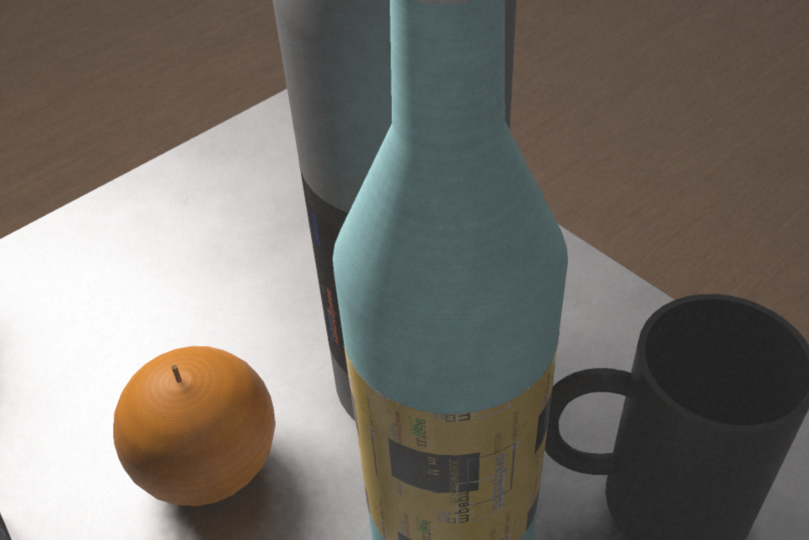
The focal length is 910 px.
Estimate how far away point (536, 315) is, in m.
0.274
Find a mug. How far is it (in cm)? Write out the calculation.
Position in the image: (681, 449)
Edges: (586, 369), (781, 464)
Size in pixels = sqrt((781 - 586)^2 + (464 - 369)^2) = 217 px
Actual size: about 8.4 cm
Distance = focal length * actual size / size in pixels = 910 * 8.4 / 217 = 35.2 cm
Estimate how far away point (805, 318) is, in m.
1.408
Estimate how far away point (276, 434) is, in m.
0.470
